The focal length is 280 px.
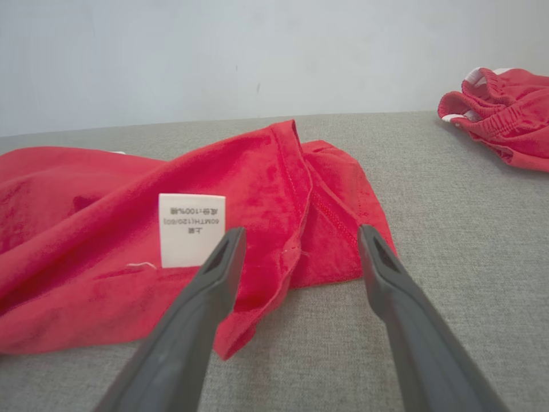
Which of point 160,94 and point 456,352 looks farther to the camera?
point 160,94

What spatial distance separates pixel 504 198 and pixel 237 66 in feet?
1.510

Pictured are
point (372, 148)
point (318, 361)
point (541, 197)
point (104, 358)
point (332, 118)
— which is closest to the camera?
point (318, 361)

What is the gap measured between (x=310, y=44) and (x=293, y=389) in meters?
0.490

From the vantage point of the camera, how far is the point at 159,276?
145 mm

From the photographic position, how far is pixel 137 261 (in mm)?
156

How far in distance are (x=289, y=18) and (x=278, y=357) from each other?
485 millimetres

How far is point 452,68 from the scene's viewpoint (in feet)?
1.413

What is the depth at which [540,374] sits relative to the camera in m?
0.099

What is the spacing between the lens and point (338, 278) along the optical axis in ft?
0.517

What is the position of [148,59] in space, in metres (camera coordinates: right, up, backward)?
(-0.216, 0.254, -0.534)

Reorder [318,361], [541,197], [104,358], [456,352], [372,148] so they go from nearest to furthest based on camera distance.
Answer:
1. [456,352]
2. [318,361]
3. [104,358]
4. [541,197]
5. [372,148]

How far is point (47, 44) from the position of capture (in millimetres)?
555

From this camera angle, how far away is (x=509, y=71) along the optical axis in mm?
269

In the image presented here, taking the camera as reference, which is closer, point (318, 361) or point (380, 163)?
point (318, 361)

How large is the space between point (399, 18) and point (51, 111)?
684 millimetres

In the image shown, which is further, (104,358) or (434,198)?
(434,198)

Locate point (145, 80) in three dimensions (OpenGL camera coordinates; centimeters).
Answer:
(-23.1, 22.8, -55.6)

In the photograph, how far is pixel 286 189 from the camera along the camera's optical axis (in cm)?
17.8

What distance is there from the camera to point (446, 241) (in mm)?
163

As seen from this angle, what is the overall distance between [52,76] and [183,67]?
26.8 centimetres

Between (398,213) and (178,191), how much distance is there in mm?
146

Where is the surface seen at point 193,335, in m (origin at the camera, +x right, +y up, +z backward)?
(-0.019, -0.031, -0.068)
